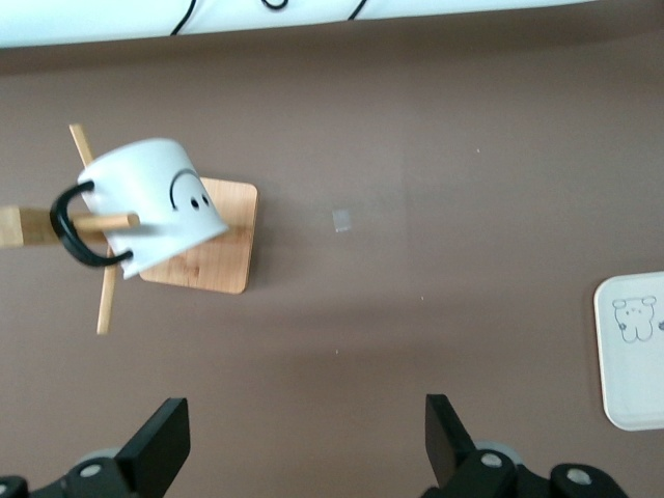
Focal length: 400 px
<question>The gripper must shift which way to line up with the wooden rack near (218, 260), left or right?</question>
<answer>left</answer>
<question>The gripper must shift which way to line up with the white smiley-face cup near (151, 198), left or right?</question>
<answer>left</answer>
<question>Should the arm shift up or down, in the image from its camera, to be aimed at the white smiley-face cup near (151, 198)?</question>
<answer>up</answer>
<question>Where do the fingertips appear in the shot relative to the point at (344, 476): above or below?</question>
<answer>above</answer>
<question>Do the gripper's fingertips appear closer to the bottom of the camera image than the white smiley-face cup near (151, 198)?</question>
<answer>yes</answer>
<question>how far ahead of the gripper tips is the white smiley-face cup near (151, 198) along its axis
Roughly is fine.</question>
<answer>149 millimeters</answer>
